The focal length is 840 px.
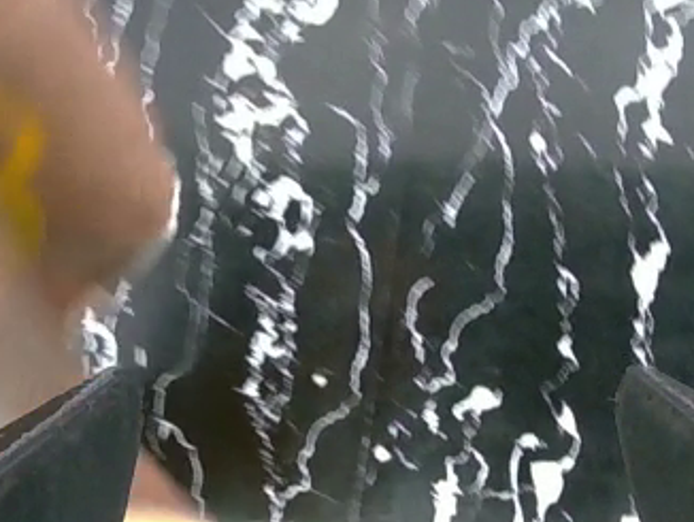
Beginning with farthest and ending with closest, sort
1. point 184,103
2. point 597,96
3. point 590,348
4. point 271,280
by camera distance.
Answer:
point 184,103
point 271,280
point 597,96
point 590,348

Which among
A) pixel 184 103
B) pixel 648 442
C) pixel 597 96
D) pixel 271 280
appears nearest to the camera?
pixel 648 442

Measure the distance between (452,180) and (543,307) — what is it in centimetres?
8.1

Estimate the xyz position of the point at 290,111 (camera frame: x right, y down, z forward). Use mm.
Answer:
(-31, -81, 462)

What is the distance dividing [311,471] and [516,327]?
0.407 feet

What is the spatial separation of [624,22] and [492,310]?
0.531 feet

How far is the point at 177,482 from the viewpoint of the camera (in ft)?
1.422

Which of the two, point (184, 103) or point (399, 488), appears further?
point (184, 103)

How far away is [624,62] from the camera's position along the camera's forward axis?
0.415 metres

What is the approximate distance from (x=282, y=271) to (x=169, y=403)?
9.2 centimetres

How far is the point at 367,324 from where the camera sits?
423 millimetres

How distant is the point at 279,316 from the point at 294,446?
2.65 inches

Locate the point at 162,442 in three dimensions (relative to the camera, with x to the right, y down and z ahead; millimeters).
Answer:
(-96, 95, 440)

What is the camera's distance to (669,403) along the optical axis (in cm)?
12.3

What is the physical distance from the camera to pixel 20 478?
0.102m

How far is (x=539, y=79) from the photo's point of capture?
16.76 inches

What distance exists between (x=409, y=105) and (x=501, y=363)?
5.68 inches

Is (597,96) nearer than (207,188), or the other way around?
(597,96)

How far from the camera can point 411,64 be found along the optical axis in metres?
0.448

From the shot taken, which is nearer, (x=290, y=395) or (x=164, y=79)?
(x=290, y=395)

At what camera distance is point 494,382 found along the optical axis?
39.8 centimetres

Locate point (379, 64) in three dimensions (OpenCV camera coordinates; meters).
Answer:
(0.018, -0.106, 0.453)

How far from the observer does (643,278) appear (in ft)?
1.278
